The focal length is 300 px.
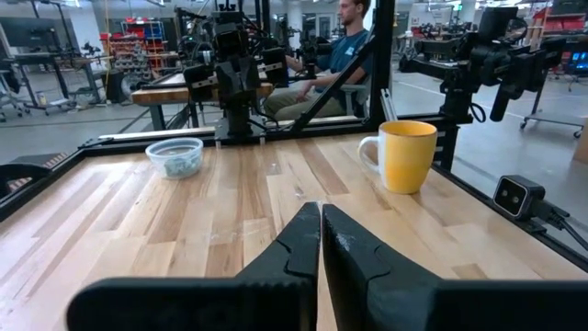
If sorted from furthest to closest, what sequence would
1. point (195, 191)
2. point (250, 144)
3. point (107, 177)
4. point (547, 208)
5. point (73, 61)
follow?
point (73, 61)
point (250, 144)
point (107, 177)
point (195, 191)
point (547, 208)

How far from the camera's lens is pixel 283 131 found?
748mm

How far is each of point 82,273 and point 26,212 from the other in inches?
8.89

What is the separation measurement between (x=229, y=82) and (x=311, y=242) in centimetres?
50.3

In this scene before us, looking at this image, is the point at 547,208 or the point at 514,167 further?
the point at 514,167

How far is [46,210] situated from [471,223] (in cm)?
64.6

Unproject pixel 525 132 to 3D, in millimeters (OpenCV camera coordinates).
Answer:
(2465, -383, 3171)

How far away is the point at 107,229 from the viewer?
422 mm

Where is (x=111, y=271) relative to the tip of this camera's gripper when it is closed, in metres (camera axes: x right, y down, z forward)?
(-0.225, 0.101, 0.234)

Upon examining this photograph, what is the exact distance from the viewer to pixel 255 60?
55.4 cm

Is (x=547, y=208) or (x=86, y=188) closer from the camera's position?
(x=547, y=208)

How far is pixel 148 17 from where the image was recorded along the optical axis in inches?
153.11

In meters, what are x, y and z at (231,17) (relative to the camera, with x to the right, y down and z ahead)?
(-0.125, -0.291, 0.572)

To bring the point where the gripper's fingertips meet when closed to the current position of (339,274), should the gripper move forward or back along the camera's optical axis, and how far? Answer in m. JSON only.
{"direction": "back", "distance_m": 0.032}

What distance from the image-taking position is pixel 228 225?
422mm

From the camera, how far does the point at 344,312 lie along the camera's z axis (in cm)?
7.4

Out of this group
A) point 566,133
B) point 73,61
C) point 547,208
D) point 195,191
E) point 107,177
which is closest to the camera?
point 547,208

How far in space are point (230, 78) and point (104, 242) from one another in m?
0.322

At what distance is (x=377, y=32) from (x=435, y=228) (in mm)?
488

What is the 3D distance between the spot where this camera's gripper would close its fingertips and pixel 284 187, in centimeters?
41.6

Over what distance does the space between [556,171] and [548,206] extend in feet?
8.700

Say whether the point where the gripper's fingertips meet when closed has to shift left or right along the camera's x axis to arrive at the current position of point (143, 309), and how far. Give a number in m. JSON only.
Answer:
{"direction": "left", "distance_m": 0.029}

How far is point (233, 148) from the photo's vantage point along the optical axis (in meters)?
0.711

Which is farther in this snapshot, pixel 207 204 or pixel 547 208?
pixel 207 204

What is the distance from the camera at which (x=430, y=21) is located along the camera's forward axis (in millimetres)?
4004

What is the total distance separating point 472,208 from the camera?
1.434ft

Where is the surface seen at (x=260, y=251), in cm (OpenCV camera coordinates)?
(-4.5, 10.3, 36.9)
